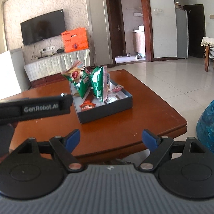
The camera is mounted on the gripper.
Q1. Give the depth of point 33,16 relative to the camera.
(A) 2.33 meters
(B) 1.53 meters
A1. B

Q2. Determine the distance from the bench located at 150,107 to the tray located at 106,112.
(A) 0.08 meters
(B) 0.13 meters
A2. B

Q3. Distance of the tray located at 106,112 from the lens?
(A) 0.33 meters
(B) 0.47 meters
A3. A

